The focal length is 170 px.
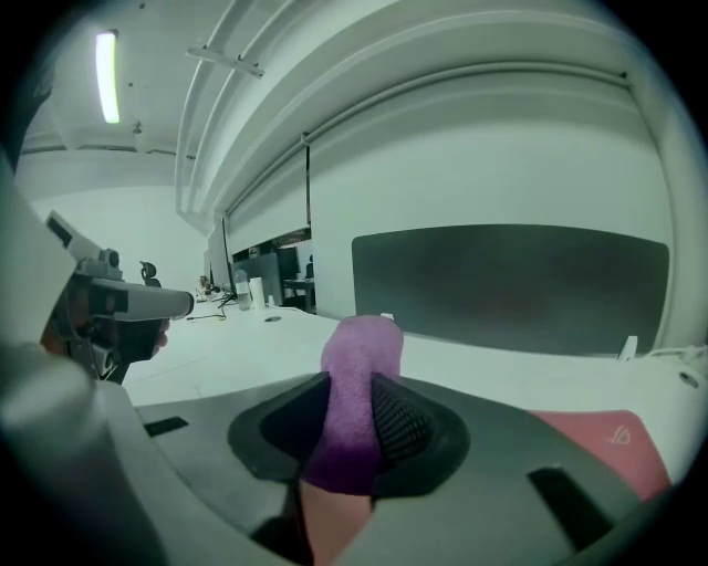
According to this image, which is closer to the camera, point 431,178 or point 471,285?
point 471,285

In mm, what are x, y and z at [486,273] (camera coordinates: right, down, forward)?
(243, -27, 262)

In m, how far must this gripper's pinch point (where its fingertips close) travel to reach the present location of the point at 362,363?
0.013

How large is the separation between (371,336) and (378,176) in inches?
28.76

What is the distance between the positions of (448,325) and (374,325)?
10.37 inches

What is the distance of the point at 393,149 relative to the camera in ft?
1.879

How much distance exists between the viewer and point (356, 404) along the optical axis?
0.314ft

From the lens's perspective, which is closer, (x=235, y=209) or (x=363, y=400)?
(x=363, y=400)

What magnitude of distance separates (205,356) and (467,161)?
975mm

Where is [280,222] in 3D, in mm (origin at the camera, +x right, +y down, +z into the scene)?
(-532, -471, 1097)

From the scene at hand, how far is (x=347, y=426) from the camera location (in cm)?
8.9

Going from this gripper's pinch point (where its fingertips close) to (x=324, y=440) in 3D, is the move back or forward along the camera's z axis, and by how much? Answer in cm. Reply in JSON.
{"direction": "back", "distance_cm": 2.1}

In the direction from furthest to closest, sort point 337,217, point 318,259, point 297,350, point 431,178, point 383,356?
point 318,259
point 337,217
point 431,178
point 297,350
point 383,356

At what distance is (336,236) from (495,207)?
0.677 m

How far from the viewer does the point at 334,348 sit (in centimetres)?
11.9

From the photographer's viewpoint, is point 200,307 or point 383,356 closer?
point 383,356

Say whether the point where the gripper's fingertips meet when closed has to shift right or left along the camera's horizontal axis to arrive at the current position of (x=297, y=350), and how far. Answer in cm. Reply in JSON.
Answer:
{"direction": "left", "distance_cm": 12.4}

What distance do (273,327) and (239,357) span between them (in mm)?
180

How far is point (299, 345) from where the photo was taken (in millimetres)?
383

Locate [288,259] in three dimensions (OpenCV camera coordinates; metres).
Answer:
(-0.825, -0.362, 1.978)

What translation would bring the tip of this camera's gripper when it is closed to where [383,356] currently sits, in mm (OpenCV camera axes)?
(28, -2, 13)

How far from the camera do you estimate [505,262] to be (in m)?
0.239

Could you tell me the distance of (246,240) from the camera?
5.003 feet

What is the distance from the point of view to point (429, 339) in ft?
1.184

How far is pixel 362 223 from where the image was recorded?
0.721 meters

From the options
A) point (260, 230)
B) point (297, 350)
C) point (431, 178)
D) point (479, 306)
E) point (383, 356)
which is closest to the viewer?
point (383, 356)

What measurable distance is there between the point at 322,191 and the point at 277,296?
0.604m
